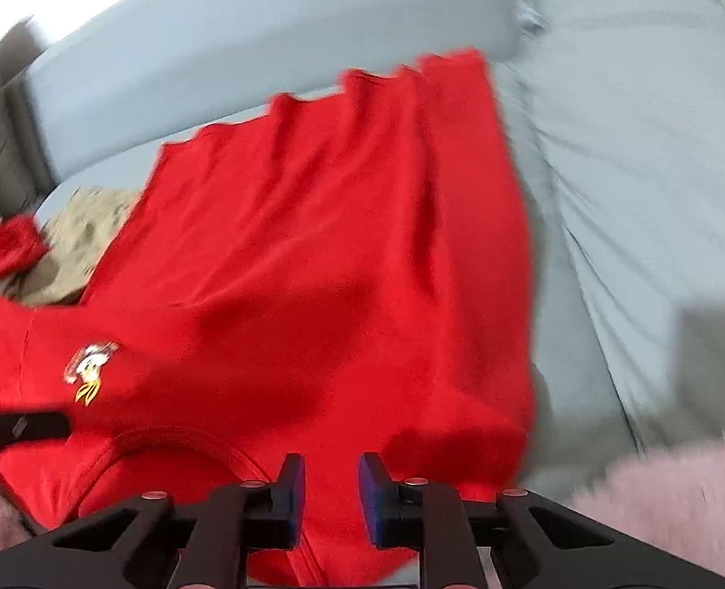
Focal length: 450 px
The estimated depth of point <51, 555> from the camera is 5.2 cm.
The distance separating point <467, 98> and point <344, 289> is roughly 27.3 cm.
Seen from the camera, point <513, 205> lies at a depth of 30.3 cm.
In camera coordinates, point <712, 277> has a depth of 21.3 cm.
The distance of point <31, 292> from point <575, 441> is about 54.4 cm.
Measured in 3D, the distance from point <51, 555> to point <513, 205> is 31.5 cm.
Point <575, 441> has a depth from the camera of 20.8 cm.
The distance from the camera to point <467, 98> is 42.9 cm.
